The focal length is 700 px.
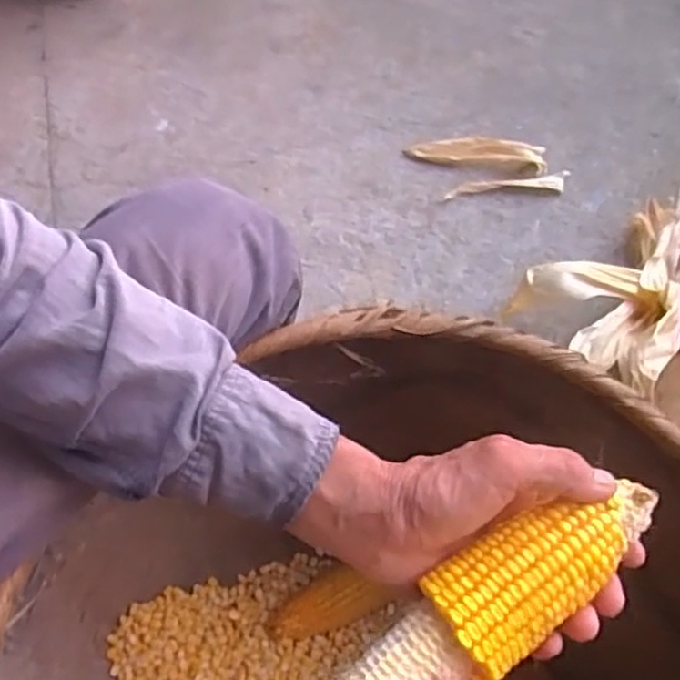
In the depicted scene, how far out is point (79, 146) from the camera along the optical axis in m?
1.115

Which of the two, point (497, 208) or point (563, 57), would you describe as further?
point (563, 57)

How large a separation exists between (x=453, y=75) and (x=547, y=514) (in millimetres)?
984

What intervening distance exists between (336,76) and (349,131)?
0.120 m

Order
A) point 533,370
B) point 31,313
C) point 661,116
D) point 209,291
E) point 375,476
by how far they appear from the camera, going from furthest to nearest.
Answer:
point 661,116 > point 533,370 > point 209,291 > point 375,476 > point 31,313

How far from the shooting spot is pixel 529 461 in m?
0.336

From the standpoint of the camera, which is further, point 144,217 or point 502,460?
point 144,217

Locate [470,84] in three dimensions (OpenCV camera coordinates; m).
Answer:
(0.216, -0.427, 1.179)

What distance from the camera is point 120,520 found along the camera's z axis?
60.4 centimetres

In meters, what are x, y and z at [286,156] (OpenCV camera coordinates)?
(-0.085, -0.289, 1.099)

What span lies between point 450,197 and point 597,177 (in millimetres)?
243

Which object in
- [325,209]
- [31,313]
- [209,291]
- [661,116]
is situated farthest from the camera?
[661,116]

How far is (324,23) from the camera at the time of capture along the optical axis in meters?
1.287

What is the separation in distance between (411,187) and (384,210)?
60 mm

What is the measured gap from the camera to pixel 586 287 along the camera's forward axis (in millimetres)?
892

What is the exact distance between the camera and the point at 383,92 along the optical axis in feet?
3.813

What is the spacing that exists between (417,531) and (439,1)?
1.229m

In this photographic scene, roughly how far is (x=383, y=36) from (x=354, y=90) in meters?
0.166

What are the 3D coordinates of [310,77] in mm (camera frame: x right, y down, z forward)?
(-50, -443, 1183)

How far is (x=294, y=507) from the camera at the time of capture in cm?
33.8

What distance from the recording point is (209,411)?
327 mm

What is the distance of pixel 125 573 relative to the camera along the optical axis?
0.660 metres

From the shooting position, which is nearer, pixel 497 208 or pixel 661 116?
pixel 497 208
